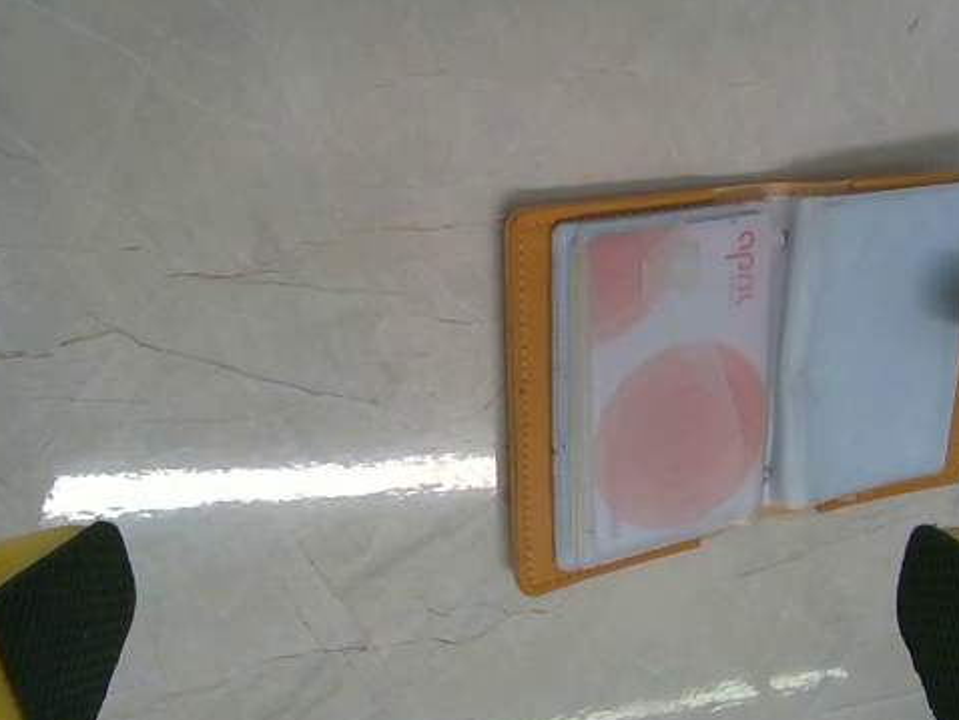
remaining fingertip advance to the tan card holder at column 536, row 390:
9 centimeters
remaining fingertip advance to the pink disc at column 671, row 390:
10 centimeters
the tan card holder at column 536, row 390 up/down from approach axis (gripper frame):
down 4 centimeters
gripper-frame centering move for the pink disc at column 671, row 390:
right 4 centimeters; down 5 centimeters
